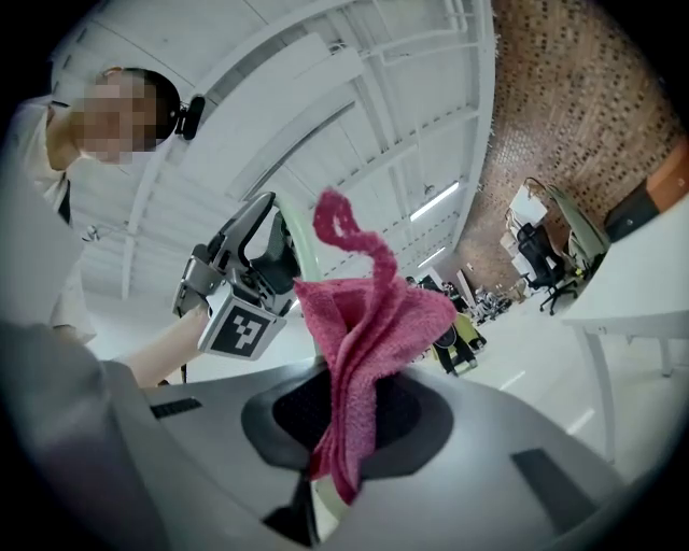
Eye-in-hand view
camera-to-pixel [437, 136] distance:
170 centimeters.
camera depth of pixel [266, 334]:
15 centimeters.
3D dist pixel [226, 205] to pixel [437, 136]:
291 centimeters.
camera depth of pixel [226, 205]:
152 centimeters.
